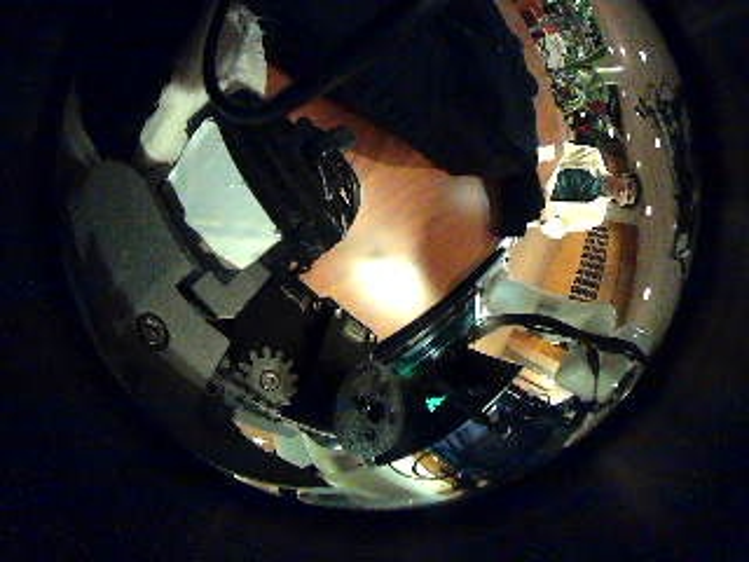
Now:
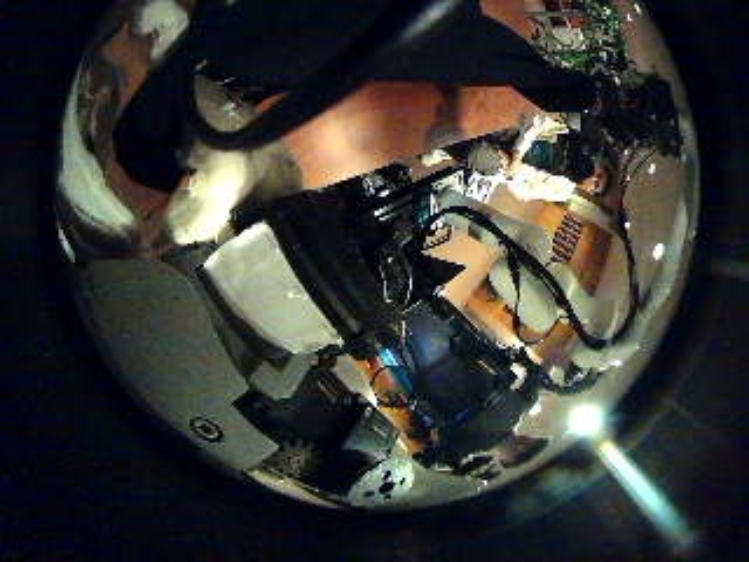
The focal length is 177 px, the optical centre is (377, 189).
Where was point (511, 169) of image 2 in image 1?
[543, 213]
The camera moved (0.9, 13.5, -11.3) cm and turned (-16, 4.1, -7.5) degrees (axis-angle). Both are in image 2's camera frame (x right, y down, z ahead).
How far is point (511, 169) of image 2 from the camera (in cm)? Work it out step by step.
In image 1: (543, 213)
Lens distortion: too large to triangulate
Estimated depth ≈ 84.4 cm
